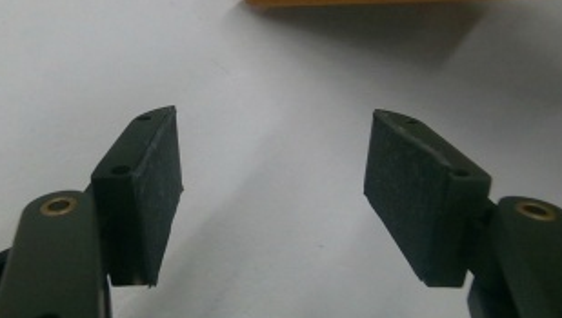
distance from camera to the spot at (259, 235) in cm? Answer: 13.9
Give me the range from the camera to the spot at (133, 128). (in cm) Answer: 9.1
Which would the camera see as farther away: the spot at (524, 153) or the spot at (415, 228)? Answer: spot at (524, 153)
Less than 35 centimetres between the lens and the spot at (226, 15)? True or false? Answer: true
The spot at (139, 191) — depth in cm? Answer: 7.4
Where along the depth axis is the spot at (39, 137), counting from the camera in cm? Answer: 14.4
Please estimate how far the spot at (415, 228) lies from the spot at (139, 191). (in cm) Answer: 5.8
